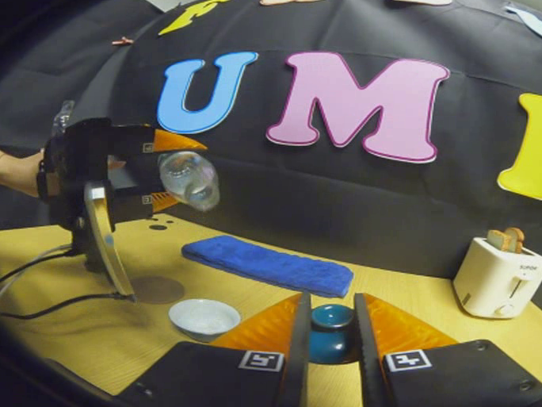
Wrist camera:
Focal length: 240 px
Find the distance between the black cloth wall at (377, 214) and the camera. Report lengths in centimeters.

About 49.6 cm

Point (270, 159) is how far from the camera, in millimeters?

About 569 mm

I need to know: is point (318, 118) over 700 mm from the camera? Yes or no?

No

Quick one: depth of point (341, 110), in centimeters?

About 47.0 cm

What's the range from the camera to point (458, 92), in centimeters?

About 34.4 cm

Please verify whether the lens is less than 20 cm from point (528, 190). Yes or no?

No

